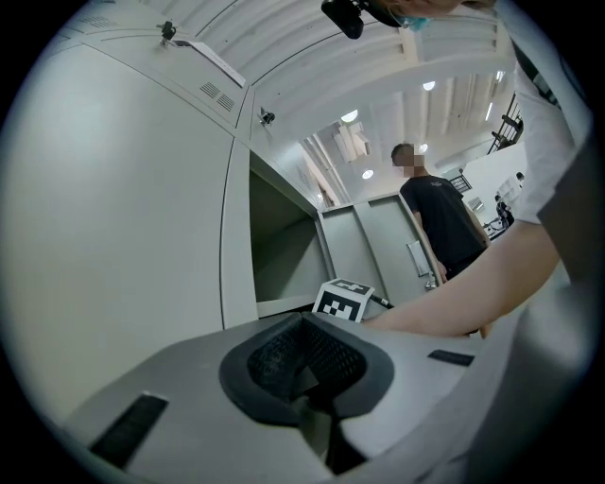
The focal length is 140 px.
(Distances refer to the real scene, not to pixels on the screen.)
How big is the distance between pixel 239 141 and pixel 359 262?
1.116ft

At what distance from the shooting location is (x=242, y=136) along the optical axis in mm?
180

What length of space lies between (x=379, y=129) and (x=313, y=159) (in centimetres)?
247.9

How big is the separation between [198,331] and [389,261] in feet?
1.22

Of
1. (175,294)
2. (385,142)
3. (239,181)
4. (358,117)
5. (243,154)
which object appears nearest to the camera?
(175,294)

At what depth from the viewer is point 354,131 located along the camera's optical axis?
3.67 m

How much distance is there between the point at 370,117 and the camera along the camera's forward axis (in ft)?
10.73

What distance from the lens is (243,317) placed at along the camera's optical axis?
0.302ft

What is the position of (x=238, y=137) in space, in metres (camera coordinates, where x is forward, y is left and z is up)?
(0.170, 0.093, 0.151)

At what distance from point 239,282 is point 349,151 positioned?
17.910ft

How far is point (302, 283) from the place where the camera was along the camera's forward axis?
41.6 centimetres

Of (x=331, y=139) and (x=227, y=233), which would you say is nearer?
(x=227, y=233)

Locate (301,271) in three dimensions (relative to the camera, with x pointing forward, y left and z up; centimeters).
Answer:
(42.5, 0.5, -9.3)

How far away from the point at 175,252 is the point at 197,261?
15 mm

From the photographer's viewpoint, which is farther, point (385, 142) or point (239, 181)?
point (385, 142)

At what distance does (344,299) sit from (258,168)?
0.781 ft

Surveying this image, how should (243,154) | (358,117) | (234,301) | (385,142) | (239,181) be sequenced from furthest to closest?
(385,142) > (358,117) > (243,154) > (239,181) > (234,301)

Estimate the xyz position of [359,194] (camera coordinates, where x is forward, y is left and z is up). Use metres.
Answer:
(5.824, -2.489, 2.061)

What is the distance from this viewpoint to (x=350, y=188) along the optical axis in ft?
18.69

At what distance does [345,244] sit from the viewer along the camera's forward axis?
13.86 inches

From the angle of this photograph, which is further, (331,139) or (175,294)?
(331,139)

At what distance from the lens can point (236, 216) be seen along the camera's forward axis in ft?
0.41

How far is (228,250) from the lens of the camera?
104 millimetres
